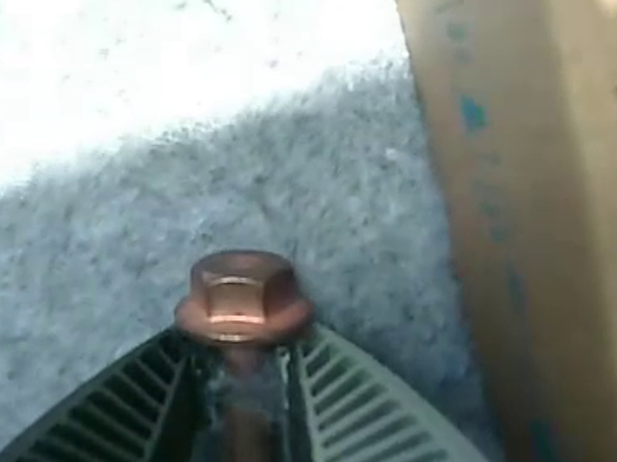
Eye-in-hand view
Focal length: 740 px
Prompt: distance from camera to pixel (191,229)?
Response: 12.2 cm

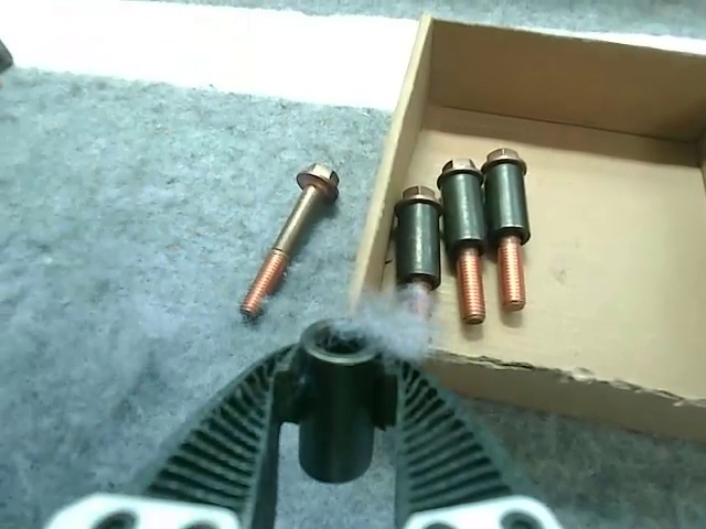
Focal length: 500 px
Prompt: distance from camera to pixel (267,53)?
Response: 28.4 cm

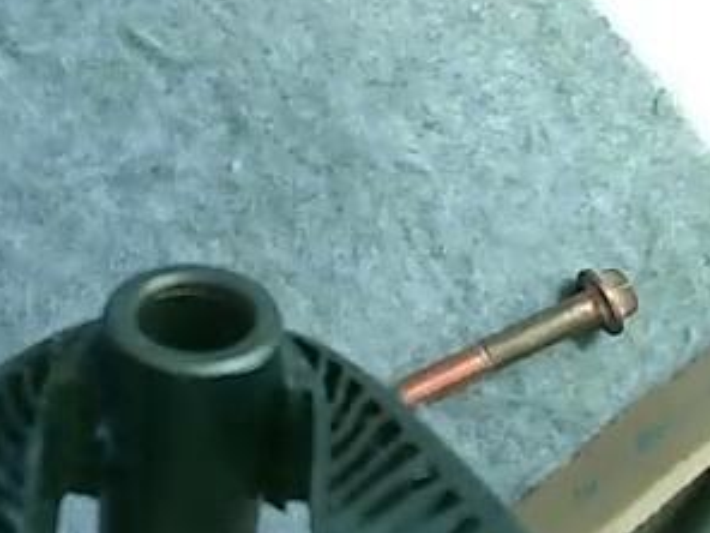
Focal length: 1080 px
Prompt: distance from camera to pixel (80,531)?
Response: 29.9 cm

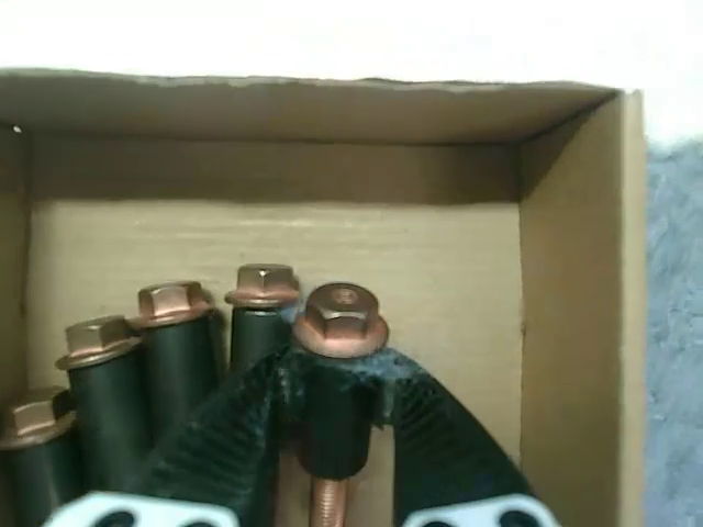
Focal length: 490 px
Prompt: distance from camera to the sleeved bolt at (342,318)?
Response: 10.6 cm

